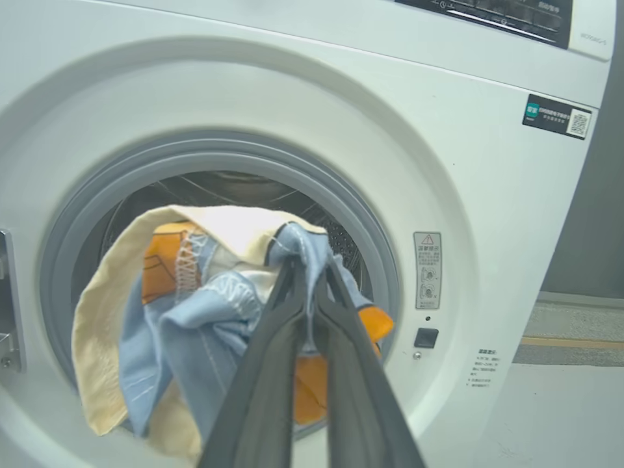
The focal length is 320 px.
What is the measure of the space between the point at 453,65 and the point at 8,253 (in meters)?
0.382

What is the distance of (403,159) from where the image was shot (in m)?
0.268

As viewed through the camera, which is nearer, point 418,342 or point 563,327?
point 418,342

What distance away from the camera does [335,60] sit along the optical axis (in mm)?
229

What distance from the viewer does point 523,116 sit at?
0.837 feet

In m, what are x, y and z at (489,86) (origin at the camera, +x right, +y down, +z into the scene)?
(0.143, -0.120, 0.245)

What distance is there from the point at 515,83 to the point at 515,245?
0.470 feet

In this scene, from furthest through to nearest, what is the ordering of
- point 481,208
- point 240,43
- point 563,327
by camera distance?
point 563,327 > point 481,208 > point 240,43

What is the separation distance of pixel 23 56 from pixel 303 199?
0.222m

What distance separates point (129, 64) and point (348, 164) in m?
0.178

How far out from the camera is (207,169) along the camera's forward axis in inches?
10.03

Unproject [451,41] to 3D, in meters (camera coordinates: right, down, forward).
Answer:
(0.108, -0.149, 0.234)

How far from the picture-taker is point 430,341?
1.087ft

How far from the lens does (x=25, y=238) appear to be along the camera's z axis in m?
0.249

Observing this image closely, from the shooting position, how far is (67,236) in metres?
0.252

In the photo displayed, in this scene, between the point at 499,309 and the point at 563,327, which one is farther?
the point at 563,327

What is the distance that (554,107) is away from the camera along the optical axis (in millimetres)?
256

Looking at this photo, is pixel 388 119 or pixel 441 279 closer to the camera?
pixel 388 119

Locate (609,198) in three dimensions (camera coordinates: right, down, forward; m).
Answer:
(1.395, -0.166, 1.397)

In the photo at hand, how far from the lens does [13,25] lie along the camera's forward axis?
0.194 m

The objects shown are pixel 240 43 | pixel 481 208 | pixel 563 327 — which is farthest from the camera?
pixel 563 327

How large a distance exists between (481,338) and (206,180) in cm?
30.8

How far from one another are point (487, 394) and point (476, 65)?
1.088ft
